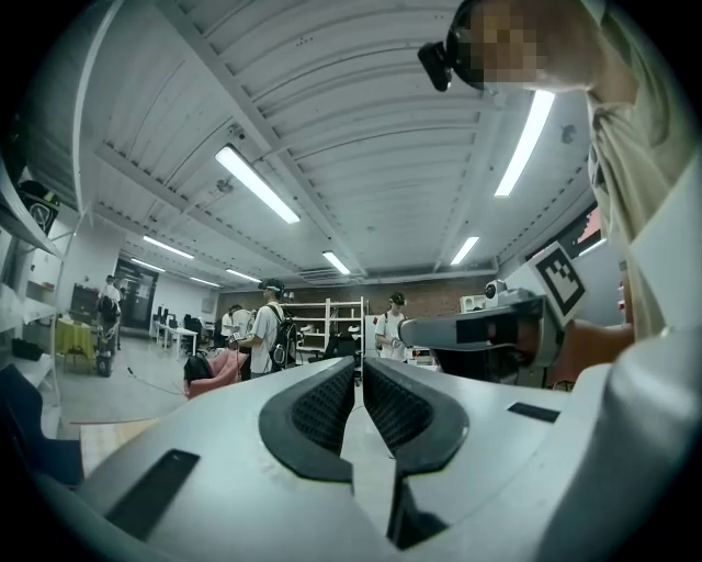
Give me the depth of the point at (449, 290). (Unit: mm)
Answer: About 4334 millimeters from the camera.
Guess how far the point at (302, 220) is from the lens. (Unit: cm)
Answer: About 261.0 centimeters from the camera.
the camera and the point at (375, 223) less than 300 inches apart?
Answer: Yes
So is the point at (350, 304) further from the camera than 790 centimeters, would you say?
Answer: No
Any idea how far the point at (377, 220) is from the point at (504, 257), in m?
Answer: Around 3.769 meters.
